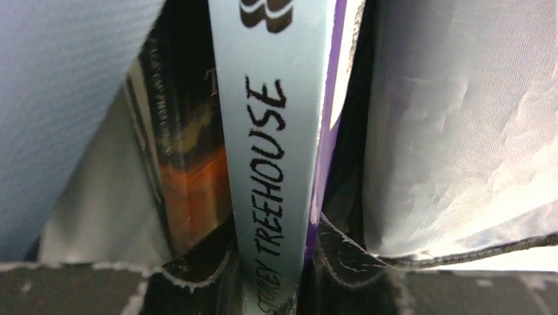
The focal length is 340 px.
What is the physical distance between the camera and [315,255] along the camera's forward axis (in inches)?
3.35

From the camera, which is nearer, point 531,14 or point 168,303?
point 168,303

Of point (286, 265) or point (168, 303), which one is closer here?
point (168, 303)

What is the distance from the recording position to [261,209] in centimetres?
7.6

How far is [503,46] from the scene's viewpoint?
12.6cm

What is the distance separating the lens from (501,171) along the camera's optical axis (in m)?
0.159

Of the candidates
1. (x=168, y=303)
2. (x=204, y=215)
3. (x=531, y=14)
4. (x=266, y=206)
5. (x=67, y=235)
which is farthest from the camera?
(x=204, y=215)

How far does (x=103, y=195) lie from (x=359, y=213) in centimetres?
16.6

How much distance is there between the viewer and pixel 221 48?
54 millimetres

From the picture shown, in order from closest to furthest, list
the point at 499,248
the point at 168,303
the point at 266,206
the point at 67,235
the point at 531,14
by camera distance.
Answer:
1. the point at 168,303
2. the point at 266,206
3. the point at 531,14
4. the point at 67,235
5. the point at 499,248

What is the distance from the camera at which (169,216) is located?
7.42 inches

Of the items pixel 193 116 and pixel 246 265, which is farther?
pixel 193 116

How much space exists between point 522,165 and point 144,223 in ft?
0.649

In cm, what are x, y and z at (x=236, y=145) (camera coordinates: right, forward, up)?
(-0.8, 6.6, 0.2)

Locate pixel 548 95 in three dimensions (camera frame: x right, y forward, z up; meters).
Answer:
(0.109, 0.135, 0.025)

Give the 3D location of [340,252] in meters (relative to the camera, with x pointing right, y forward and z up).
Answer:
(0.015, 0.083, -0.024)

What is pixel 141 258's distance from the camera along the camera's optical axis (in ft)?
0.657

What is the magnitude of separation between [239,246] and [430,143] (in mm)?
111

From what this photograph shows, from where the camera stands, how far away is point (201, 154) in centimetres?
16.5

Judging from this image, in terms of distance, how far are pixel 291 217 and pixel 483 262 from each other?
21.9cm

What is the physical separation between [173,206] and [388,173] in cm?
11.8

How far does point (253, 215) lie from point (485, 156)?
0.424ft

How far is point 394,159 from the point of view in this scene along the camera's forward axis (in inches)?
6.86
